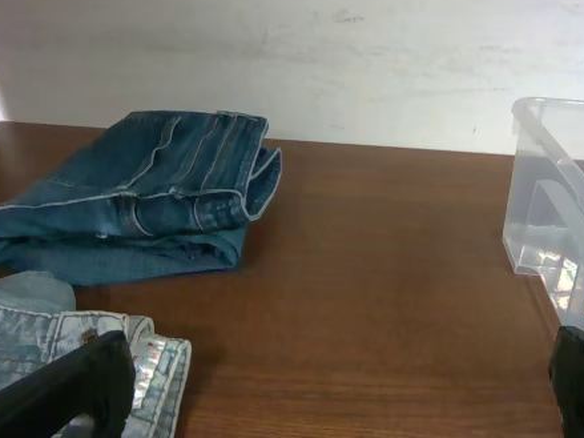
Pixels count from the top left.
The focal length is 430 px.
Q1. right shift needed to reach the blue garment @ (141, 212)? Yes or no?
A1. no

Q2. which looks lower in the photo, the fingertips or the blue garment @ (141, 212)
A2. the fingertips

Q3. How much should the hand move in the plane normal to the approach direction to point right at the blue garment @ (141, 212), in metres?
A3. left by 0.164 m, down by 0.090 m

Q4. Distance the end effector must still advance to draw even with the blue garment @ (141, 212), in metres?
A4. 0.235 m

